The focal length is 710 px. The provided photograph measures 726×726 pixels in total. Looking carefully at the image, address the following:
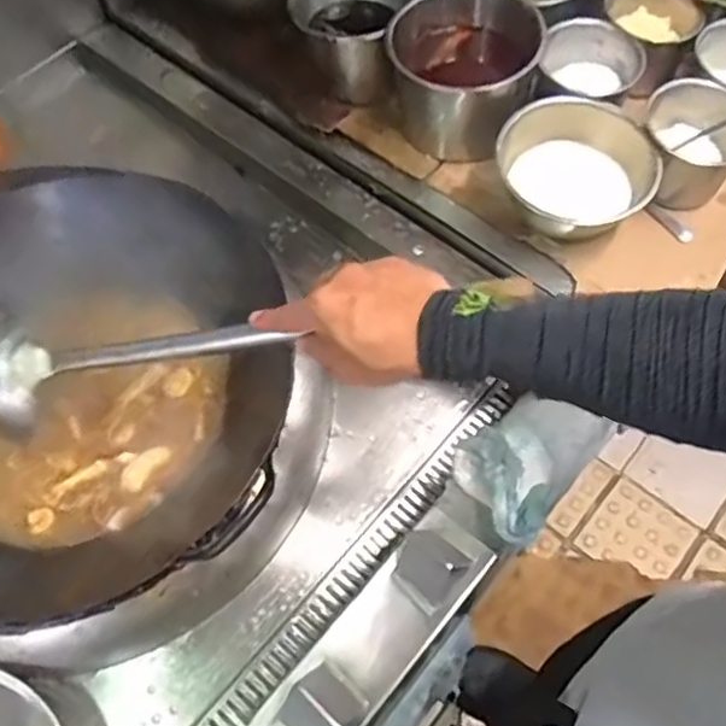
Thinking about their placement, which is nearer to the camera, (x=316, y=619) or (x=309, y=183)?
(x=316, y=619)

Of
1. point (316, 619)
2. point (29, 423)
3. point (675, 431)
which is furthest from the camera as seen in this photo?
point (316, 619)

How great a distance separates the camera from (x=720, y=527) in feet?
4.566

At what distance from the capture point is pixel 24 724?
63.6cm

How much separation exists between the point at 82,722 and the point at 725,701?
593 mm

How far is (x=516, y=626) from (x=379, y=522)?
0.723 m

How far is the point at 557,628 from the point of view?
131.7cm

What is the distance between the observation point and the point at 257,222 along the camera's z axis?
3.123 feet

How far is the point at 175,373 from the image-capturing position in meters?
0.727

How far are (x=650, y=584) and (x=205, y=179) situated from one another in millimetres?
1095

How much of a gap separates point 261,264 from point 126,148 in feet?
1.597

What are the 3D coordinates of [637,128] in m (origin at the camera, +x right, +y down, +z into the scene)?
(0.296, -0.253, 0.756)

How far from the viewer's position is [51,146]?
1.040m

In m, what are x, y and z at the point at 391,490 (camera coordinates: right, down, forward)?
(0.031, 0.139, 0.768)

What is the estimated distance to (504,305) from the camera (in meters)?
0.457

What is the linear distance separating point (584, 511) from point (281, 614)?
91.6 centimetres

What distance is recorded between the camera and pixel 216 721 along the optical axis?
0.669 metres

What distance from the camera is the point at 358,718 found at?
1.929 feet

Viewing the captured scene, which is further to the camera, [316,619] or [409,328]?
[316,619]

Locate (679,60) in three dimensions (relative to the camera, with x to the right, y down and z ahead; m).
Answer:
(0.375, -0.357, 0.828)

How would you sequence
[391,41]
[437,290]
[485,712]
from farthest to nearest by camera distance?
[485,712]
[391,41]
[437,290]

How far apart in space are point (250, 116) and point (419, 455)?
490 millimetres

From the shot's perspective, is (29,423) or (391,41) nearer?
(29,423)
